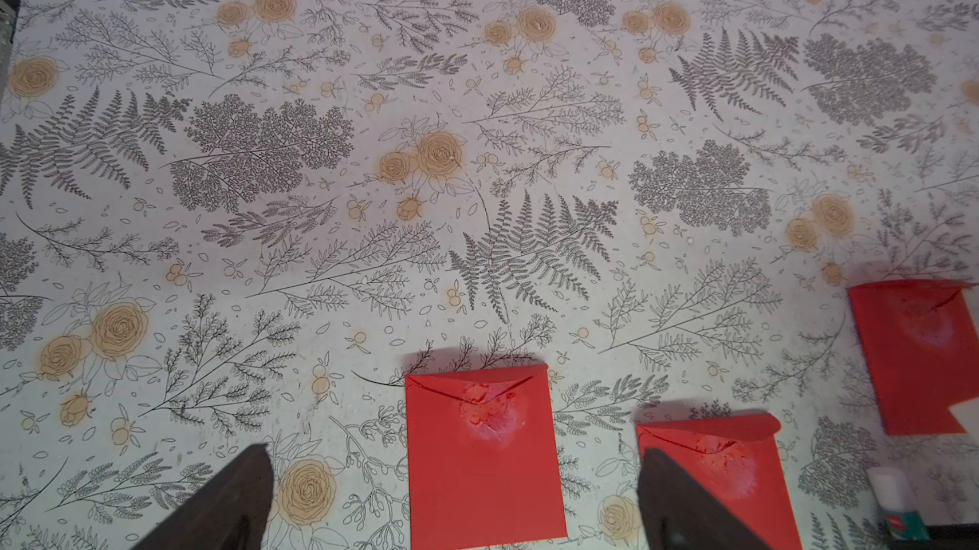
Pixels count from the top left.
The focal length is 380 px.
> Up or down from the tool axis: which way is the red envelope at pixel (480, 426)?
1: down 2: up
1
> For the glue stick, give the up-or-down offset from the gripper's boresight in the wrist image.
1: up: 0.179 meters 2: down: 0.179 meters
2
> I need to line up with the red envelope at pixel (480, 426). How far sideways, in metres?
right: 0.011 meters
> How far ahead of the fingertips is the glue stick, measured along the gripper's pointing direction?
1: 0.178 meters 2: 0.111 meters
2
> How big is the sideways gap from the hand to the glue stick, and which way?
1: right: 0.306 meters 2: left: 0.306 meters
1
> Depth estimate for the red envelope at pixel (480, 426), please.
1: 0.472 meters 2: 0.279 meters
2
